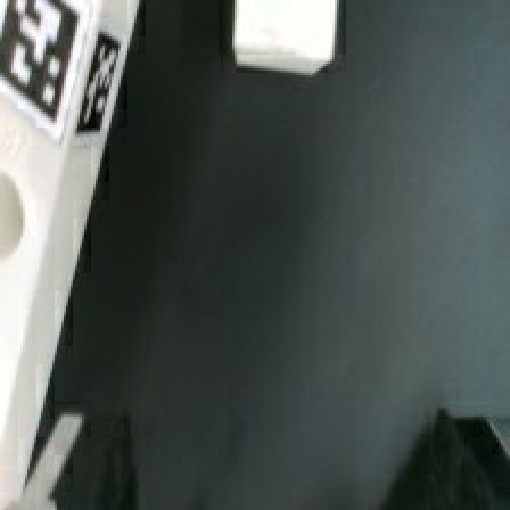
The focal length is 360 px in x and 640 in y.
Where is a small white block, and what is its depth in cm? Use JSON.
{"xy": [285, 30], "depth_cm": 11.3}
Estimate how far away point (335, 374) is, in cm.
15.6
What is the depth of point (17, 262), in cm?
10.7
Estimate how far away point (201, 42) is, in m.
0.139
